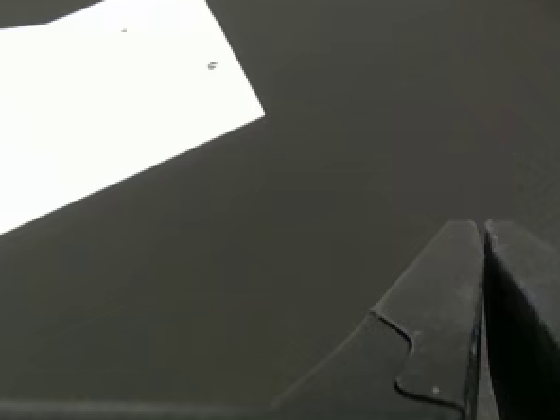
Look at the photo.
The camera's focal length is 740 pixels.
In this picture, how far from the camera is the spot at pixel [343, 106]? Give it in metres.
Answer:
Around 0.53 m.
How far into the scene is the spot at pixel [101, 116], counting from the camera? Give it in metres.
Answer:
Around 0.59 m.
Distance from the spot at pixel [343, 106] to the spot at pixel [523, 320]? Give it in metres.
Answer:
Around 0.46 m.
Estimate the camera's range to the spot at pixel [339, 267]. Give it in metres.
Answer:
Around 0.46 m.
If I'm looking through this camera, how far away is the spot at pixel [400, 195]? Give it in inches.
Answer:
Around 19 in.
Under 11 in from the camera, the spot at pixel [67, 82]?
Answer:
Nope.
